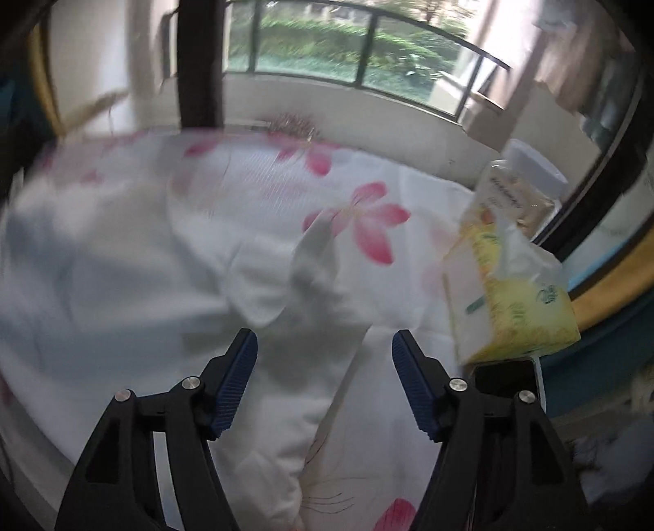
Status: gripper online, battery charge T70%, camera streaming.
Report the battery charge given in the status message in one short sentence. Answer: The battery charge is given as T70%.
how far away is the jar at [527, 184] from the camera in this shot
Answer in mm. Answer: 146 mm
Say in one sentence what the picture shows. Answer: A black two-fingered gripper is held over white floral fabric, with a yellow tissue pack and a jar to the right and a window behind.
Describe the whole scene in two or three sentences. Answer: A rumpled white fabric with pink flowers covers most of the view, with a pale jar and a yellow tissue pack at its right side. Two black gripper fingers with dark blue pads reach in from the bottom. In the background, a window with dark railings looks out onto greenery.
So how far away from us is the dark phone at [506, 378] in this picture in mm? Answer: 136 mm
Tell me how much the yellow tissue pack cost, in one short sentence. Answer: I can't tell its price from the photo.
